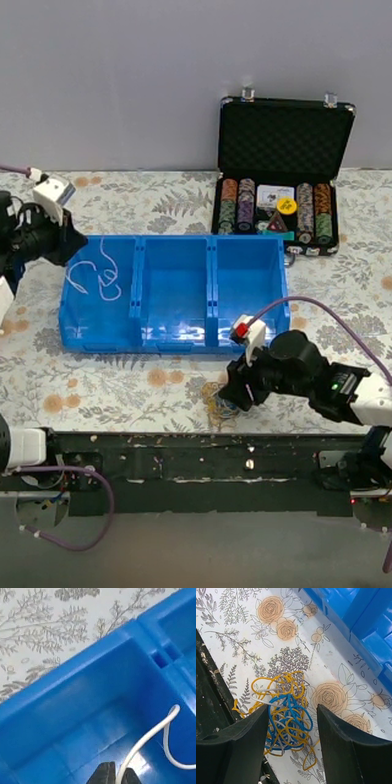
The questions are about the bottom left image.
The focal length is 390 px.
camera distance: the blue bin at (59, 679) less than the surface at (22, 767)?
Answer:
yes
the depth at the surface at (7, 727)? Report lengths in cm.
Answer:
26.6
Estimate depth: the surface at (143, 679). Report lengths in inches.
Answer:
12.1
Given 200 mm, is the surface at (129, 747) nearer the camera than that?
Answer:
no
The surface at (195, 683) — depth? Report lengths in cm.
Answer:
26.6
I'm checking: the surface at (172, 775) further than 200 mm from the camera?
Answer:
yes
